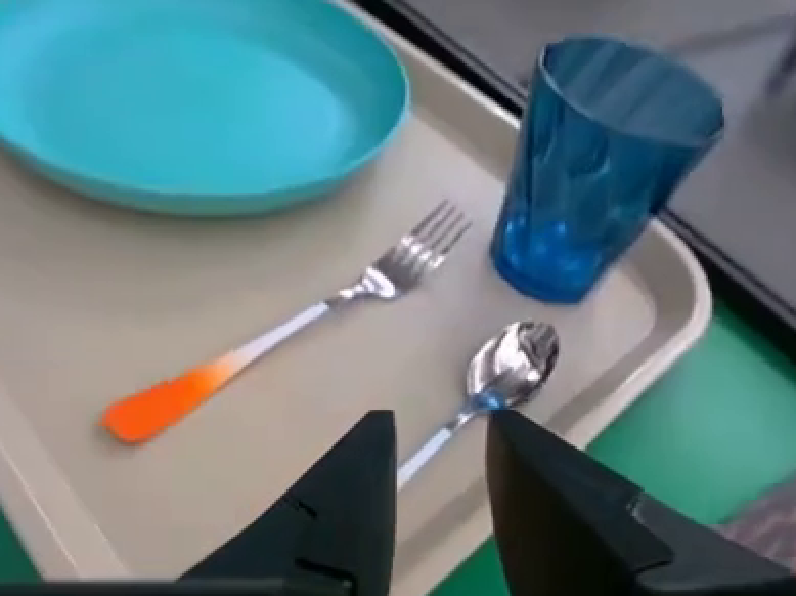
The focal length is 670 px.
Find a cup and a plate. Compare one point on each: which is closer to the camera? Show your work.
Cup: at (612, 152), depth ≈ 28.1 cm
Plate: at (185, 89), depth ≈ 37.9 cm
Depths: 28.1 < 37.9
Closer: cup
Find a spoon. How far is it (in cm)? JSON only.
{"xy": [512, 365], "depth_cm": 30.7}
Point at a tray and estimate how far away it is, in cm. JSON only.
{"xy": [58, 295], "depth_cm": 28.4}
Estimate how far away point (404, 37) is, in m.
0.474
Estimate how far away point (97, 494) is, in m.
0.242
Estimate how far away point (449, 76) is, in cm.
41.7
